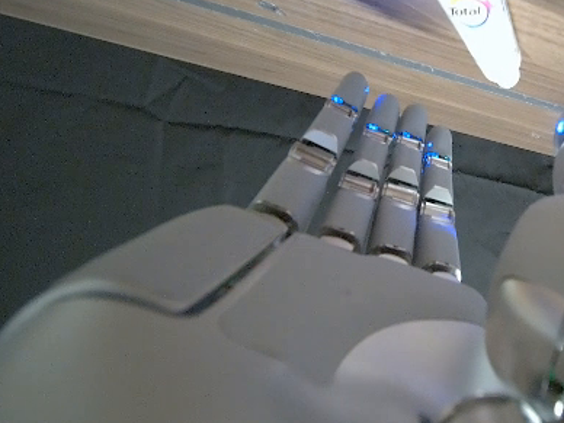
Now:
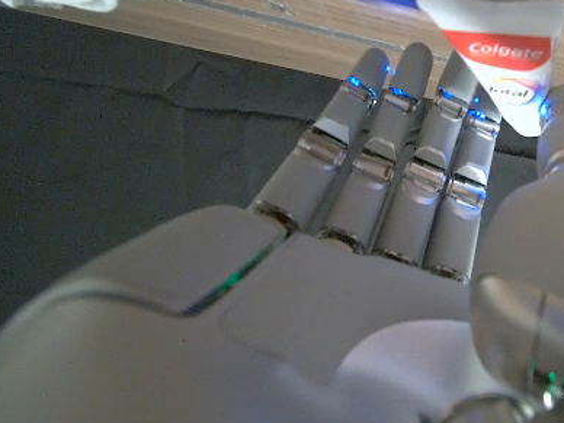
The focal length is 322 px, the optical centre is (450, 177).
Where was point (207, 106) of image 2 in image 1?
[189, 121]
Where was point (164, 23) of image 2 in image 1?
[158, 30]
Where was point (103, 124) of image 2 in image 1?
[79, 133]
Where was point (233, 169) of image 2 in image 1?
[209, 184]
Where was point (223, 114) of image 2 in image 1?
[204, 128]
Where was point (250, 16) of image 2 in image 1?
[243, 19]
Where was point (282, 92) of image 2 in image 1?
[267, 110]
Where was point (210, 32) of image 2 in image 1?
[201, 40]
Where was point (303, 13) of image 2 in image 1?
[292, 14]
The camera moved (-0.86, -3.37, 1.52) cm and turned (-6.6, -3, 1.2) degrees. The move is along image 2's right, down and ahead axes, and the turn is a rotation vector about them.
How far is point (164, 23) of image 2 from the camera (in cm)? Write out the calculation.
Same point in image 1: (158, 30)
Lens distortion: small, but non-square pixels can throw off triangulation
Depth: about 31.2 cm
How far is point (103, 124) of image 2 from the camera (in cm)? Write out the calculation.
Same point in image 1: (79, 133)
Lens distortion: small
With the camera's turn undone = (79, 133) rotated by (6.6, 3, -1.2) degrees = (108, 105)
Parallax in y = 105 - 124 = -19 px
Pixels from centre = 105 - 177 = -72 px
Depth = (focal length * move down - pixels from centre * move ahead) / parallax = (322 * (-3.37) - (-72) * 1.52) / (-19) = (-1085.14 - (-109.44)) / (-19) = -975.7 / (-19) = 51.4 cm
